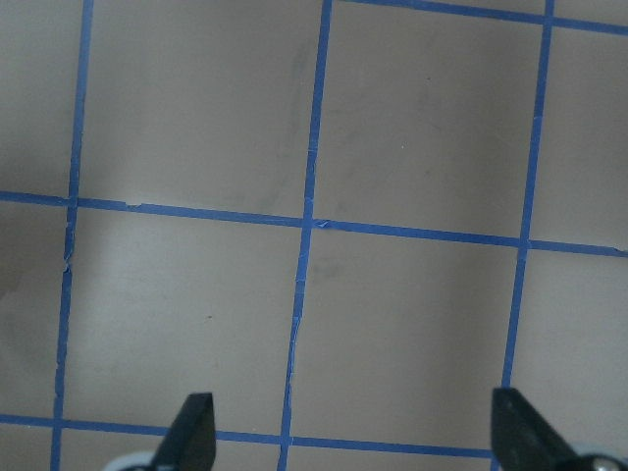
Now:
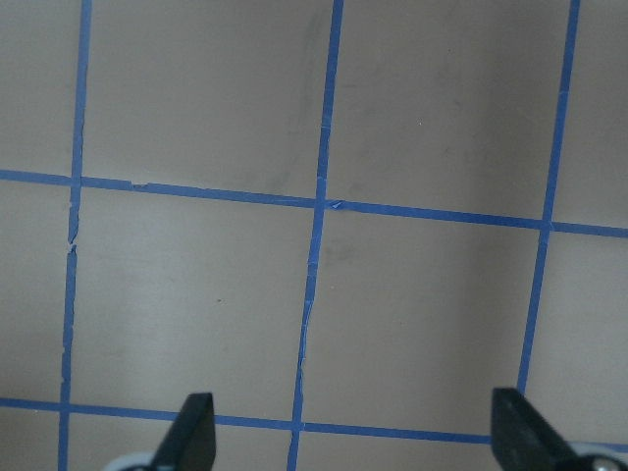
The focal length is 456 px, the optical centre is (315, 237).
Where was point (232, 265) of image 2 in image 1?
[222, 282]
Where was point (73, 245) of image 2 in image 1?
[68, 264]
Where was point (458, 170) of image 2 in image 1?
[439, 190]
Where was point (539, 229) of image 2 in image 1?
[517, 247]
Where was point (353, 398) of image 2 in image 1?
[341, 413]
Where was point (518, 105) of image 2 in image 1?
[495, 129]
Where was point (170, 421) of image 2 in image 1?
[161, 436]
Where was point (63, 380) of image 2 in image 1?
[56, 396]
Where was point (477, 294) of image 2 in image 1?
[459, 310]
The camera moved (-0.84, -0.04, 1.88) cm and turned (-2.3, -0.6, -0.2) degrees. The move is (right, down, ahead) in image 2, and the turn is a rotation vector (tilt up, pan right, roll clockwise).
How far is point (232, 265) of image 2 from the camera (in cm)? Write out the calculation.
Match in image 1: (222, 282)
Lens distortion: small
Corrected for the turn = (222, 282) rotated by (2.3, 0.6, 0.2) degrees = (227, 263)
Disparity in x = 227 - 232 = -5 px, too small to triangulate
Estimated depth ≈ 46.3 cm
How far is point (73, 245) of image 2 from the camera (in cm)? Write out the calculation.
Match in image 1: (68, 264)
Lens distortion: small
Corrected for the turn = (68, 264) rotated by (2.3, 0.6, 0.2) degrees = (74, 245)
Disparity in x = 74 - 73 = 1 px, too small to triangulate
Estimated depth ≈ 45.6 cm
